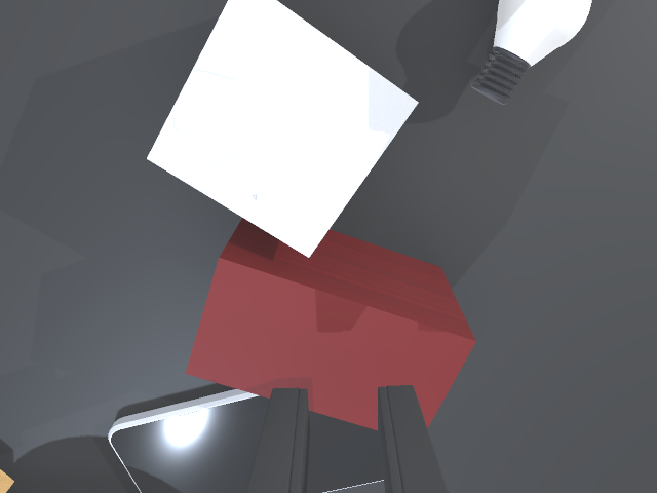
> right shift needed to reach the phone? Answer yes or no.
no
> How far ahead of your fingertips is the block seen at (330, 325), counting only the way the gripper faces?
0.7 inches
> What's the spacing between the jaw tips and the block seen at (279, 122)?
3.2 inches
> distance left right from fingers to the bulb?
right by 2.2 inches
